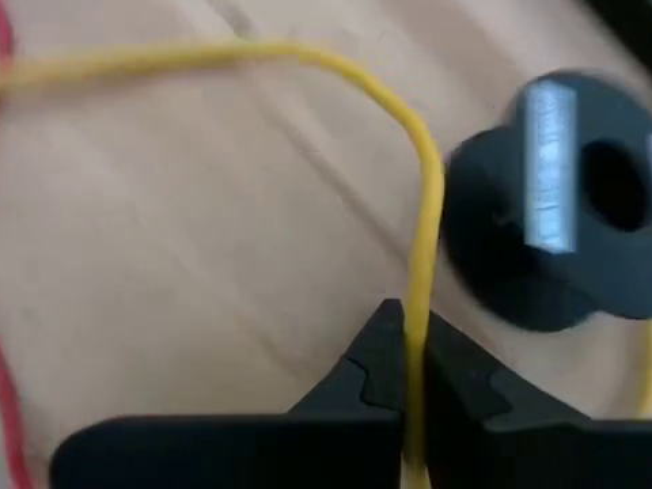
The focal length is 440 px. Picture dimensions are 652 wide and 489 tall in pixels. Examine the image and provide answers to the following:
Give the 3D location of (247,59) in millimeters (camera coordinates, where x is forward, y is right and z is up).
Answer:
(129, -22, 53)

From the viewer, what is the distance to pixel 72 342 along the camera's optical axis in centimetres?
9.8

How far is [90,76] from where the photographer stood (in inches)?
4.60

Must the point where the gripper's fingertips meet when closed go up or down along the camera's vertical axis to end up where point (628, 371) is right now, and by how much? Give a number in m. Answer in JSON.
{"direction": "down", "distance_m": 0.020}

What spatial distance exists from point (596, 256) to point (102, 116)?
12.3 centimetres

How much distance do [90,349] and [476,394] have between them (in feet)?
0.27

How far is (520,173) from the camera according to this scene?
0.10 metres

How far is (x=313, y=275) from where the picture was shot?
114 millimetres

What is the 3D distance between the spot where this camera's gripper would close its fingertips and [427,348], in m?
0.03

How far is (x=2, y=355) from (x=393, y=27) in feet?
0.46

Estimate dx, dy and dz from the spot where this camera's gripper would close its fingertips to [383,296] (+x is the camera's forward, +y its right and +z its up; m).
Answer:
(0.009, -0.005, 0.005)

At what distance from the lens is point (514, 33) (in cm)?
15.9

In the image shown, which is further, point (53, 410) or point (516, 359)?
point (516, 359)

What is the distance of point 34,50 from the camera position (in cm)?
11.6

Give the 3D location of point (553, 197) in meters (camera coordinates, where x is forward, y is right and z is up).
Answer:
(0.095, 0.052, 0.011)

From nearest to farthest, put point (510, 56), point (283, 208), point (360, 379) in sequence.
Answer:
1. point (360, 379)
2. point (283, 208)
3. point (510, 56)

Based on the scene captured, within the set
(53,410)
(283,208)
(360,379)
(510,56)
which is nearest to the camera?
(360,379)

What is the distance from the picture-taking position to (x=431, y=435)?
0.08 meters

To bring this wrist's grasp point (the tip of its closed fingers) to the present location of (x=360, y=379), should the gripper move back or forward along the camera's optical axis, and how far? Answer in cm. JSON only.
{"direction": "back", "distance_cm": 4.1}

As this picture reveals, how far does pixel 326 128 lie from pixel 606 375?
111mm

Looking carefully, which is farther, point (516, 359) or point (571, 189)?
point (516, 359)

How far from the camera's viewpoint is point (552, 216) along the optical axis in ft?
0.31

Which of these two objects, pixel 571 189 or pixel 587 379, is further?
pixel 587 379

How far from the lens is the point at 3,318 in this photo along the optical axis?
0.10 m

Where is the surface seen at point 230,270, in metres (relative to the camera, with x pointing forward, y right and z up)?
(0.110, -0.023, -0.007)

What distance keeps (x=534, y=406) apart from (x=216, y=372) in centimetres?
7.0
